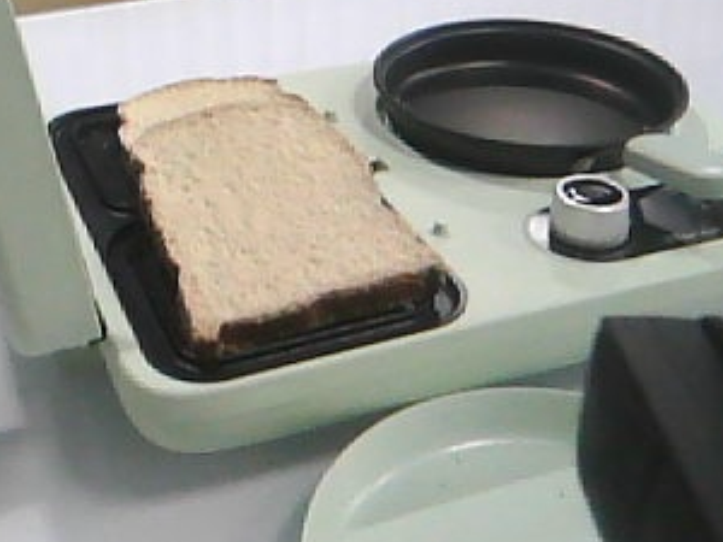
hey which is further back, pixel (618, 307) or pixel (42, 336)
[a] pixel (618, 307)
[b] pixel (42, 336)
[a]
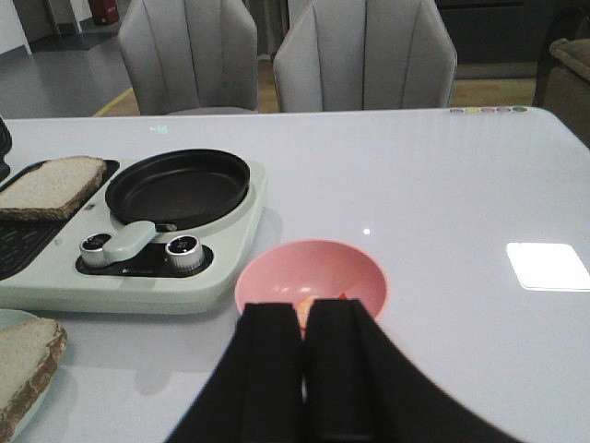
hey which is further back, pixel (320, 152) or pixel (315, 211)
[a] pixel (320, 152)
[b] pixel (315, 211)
[a]
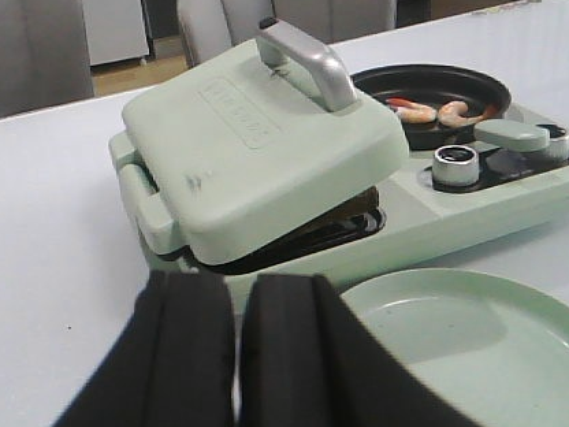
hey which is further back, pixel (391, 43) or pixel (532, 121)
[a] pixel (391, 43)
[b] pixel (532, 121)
[a]
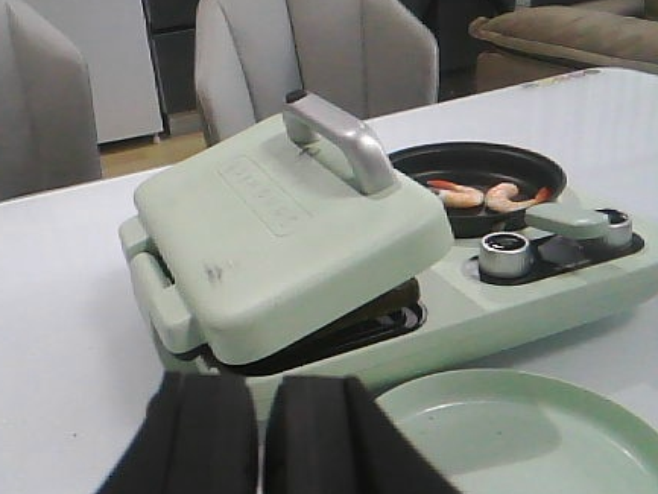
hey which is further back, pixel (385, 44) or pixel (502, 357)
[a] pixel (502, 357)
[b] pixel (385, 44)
[b]
